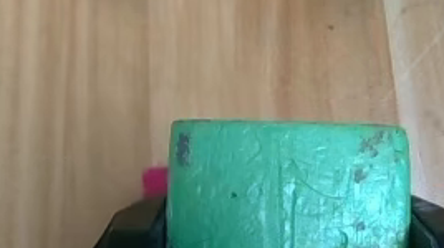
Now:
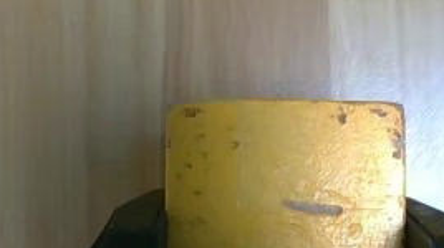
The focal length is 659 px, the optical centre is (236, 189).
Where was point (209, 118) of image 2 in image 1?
moved
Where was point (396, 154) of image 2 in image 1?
moved
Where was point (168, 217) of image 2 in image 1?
on the gripper
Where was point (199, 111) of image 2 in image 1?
moved
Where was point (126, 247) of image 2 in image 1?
on the gripper
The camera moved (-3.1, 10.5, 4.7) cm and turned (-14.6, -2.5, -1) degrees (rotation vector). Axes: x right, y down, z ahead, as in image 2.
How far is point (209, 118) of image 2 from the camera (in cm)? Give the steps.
Same point in image 1: it moved, so can't triangulate
Depth: about 10.7 cm
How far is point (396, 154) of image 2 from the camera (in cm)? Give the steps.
Same point in image 1: it moved, so can't triangulate
Depth: about 10.8 cm
